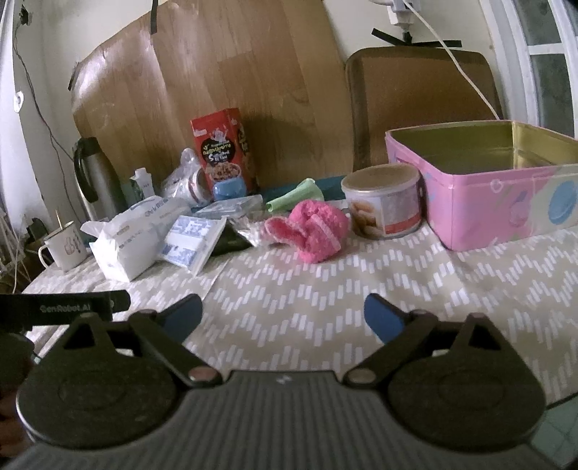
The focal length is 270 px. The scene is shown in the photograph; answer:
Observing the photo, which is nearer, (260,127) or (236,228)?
(236,228)

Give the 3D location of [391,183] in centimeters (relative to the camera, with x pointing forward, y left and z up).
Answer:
(25.2, -10.6, 4.8)

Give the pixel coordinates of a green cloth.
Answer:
[294, 195]

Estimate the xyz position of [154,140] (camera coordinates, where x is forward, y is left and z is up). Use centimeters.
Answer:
(60.5, 33.7, 23.2)

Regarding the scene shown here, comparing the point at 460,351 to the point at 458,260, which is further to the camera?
the point at 458,260

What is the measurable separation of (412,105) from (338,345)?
53.2 cm

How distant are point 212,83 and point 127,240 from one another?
16.50 inches

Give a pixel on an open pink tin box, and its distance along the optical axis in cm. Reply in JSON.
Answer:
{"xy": [499, 184], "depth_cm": 18.9}

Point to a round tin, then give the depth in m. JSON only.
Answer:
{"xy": [383, 200], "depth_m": 0.254}

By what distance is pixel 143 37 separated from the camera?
18.87 inches

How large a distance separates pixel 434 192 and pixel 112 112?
0.760 m

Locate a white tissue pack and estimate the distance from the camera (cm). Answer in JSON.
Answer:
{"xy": [134, 238], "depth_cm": 31.3}

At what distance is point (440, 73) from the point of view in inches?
17.49

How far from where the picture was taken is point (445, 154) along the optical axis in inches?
17.63

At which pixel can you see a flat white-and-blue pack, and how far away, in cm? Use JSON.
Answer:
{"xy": [191, 243], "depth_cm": 30.7}

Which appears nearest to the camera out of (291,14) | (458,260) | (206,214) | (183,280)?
(458,260)

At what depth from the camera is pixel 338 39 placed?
47.2 cm

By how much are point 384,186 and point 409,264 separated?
0.272 ft

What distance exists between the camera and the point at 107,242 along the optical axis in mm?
300

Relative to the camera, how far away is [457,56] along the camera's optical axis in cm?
42.6

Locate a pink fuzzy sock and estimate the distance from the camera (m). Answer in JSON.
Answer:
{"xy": [310, 233], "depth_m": 0.242}

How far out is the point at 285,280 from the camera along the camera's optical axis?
0.784 ft

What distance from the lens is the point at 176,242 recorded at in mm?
325
